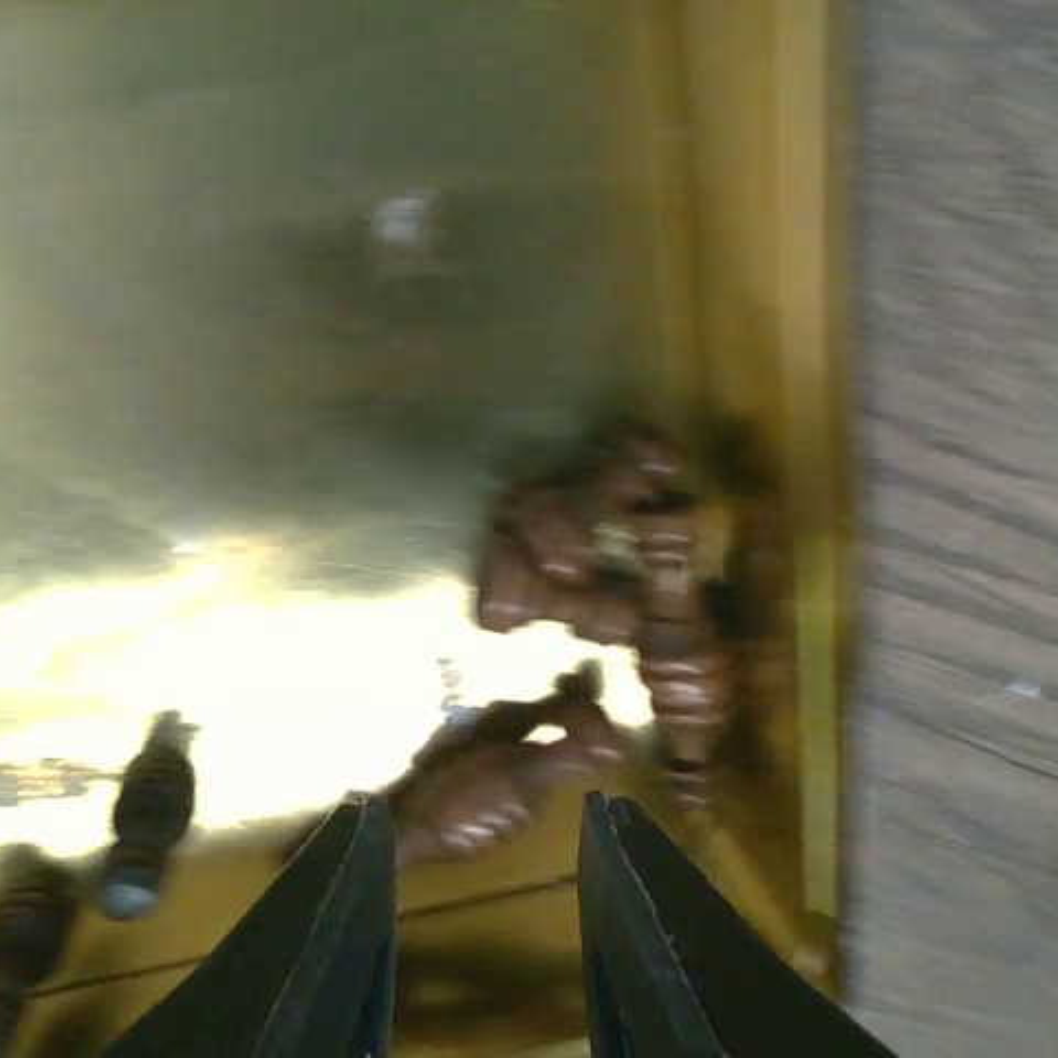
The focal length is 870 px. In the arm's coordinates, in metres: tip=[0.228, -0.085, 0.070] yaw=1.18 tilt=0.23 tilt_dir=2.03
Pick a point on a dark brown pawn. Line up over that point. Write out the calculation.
Dark brown pawn: pixel (516, 596)
Spot straight below the gripper: (435, 646)
Error right in the picture ≈ 0.012 m
Error up in the picture ≈ 0.013 m
Picture right, in the arm's axes = (cos(yaw), sin(yaw)) = (cos(1.18), sin(1.18)) = (0.381, 0.925)
Picture up, in the arm's axes = (-sin(yaw), cos(yaw)) = (-0.925, 0.381)
Move = error right × picture right + error up × picture up = 0.012 × (0.381, 0.925) + 0.013 × (-0.925, 0.381) = (-0.007, 0.016) m
Target = tip + move = (0.228, -0.085) + (-0.007, 0.016) = (0.221, -0.069) m
Length of the move = √((-0.007)² + 0.016²) = 0.017 m
Lined up to begin with (within 0.02 m)? 0.017 < 0.02, so yes
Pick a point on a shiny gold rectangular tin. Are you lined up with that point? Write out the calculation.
Shiny gold rectangular tin: pixel (135, 441)
Spot straight below the gripper: (435, 646)
Error right in the picture ≈ -0.047 m
Error up in the picture ≈ 0.038 m
Picture right, in the arm's axes = (cos(yaw), sin(yaw)) = (cos(1.18), sin(1.18)) = (0.381, 0.925)
Picture up, in the arm's axes = (-sin(yaw), cos(yaw)) = (-0.925, 0.381)
Move = error right × picture right + error up × picture up = -0.047 × (0.381, 0.925) + 0.038 × (-0.925, 0.381) = (-0.053, -0.029) m
Target = tip + move = (0.228, -0.085) + (-0.053, -0.029) = (0.175, -0.114) m
Length of the move = √((-0.053)² + (-0.029)²) = 0.060 m
Lined up (within 0.02 m)? 0.060 ≥ 0.02, so no
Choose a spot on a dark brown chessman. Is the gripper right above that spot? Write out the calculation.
Dark brown chessman: pixel (23, 942)
Spot straight below the gripper: (435, 646)
Error right in the picture ≈ -0.072 m
Error up in the picture ≈ -0.045 m
Picture right, in the arm's axes = (cos(yaw), sin(yaw)) = (cos(1.18), sin(1.18)) = (0.381, 0.925)
Picture up, in the arm's axes = (-sin(yaw), cos(yaw)) = (-0.925, 0.381)
Move = error right × picture right + error up × picture up = -0.072 × (0.381, 0.925) + (-0.045) × (-0.925, 0.381) = (0.014, -0.084) m
Target = tip + move = (0.228, -0.085) + (0.014, -0.084) = (0.242, -0.169) m
Length of the move = √(0.014² + (-0.084)²) = 0.085 m
Lined up (within 0.02 m)? 0.085 ≥ 0.02, so no
